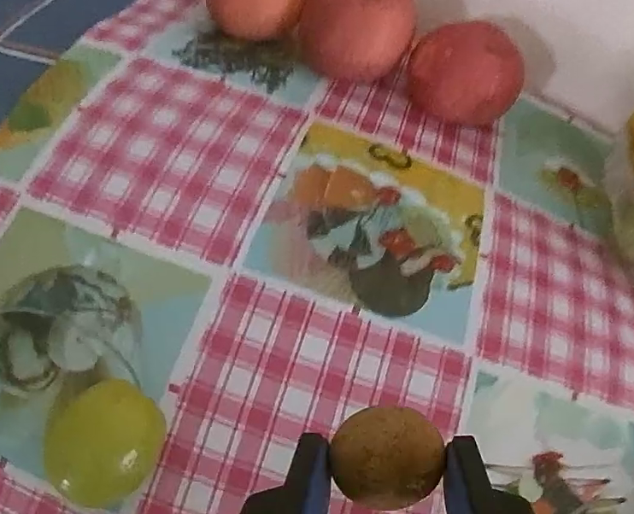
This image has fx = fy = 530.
The difference in camera distance, the surface at x=435, y=30 minus the surface at x=572, y=335, is 2.1 inches.
Along the camera's viewing axis, the surface at x=314, y=207 is 10.2 inches out.
The camera is separated from the surface at x=618, y=382 by 9.5 inches.
The distance between the camera and the surface at x=195, y=226 comes out to 9.5 inches.
